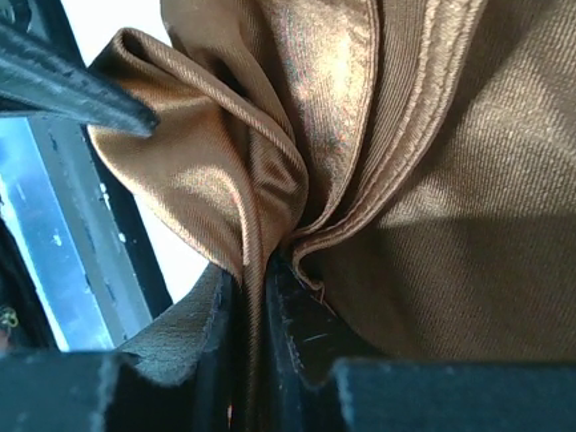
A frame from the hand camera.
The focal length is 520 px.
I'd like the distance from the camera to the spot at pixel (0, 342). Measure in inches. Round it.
Roughly 34 inches from the viewpoint.
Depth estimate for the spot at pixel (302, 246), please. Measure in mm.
133 millimetres from the camera.
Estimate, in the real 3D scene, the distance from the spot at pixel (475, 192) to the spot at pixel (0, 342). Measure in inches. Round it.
Estimated: 38 inches.
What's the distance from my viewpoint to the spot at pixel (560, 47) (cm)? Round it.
Roughly 8 centimetres.
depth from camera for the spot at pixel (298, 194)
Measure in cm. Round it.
Its depth is about 13 centimetres.
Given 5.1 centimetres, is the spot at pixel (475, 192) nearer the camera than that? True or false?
false
